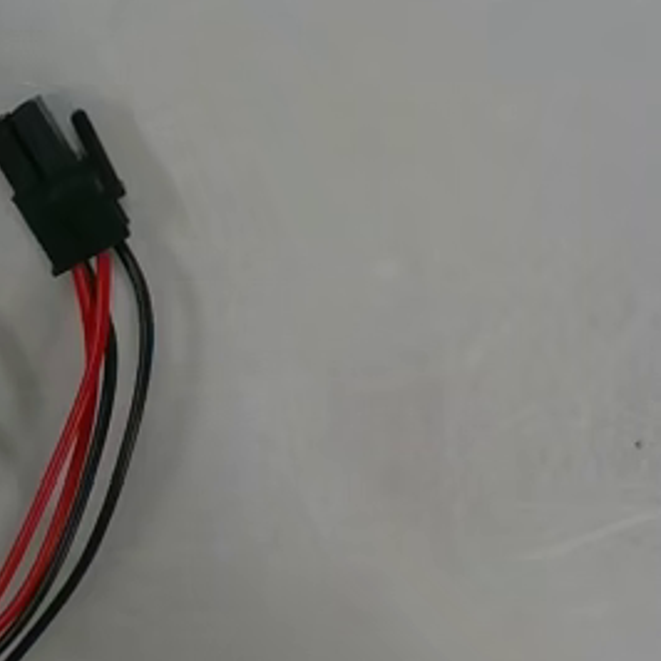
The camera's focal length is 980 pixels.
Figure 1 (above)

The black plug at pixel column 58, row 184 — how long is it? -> 2.7 centimetres
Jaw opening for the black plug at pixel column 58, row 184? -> 1.8 centimetres
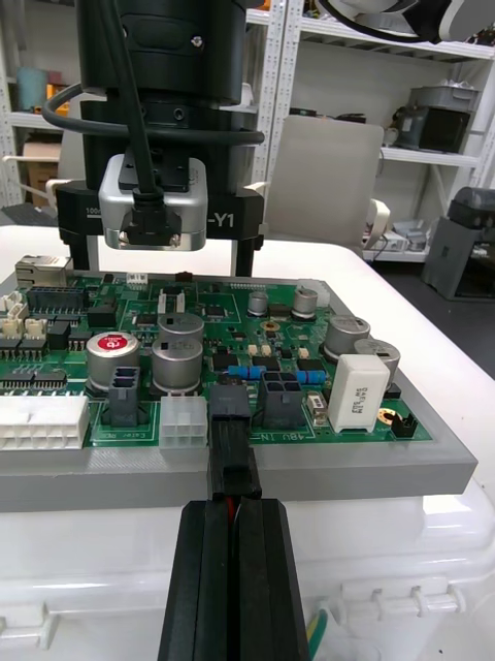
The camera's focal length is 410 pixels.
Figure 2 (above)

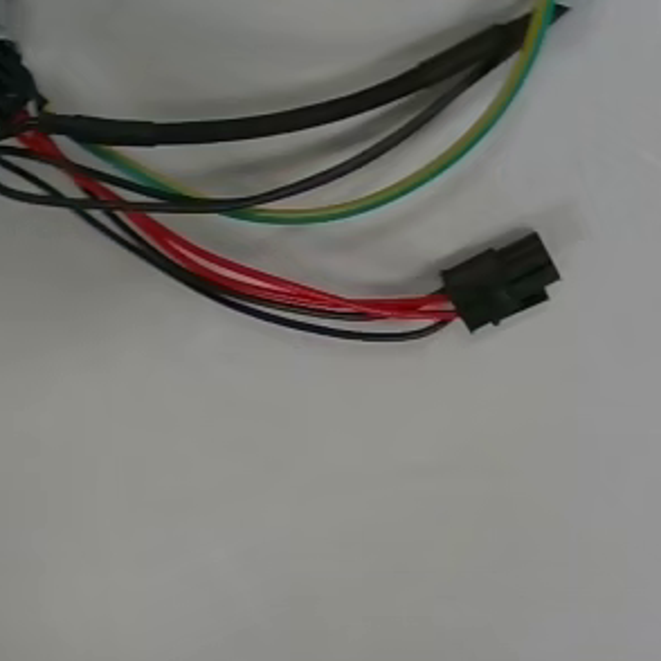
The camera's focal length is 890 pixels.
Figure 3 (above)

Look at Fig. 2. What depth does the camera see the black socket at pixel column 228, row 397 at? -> 12.3 centimetres
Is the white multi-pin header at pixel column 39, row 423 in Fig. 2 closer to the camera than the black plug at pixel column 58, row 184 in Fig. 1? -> yes
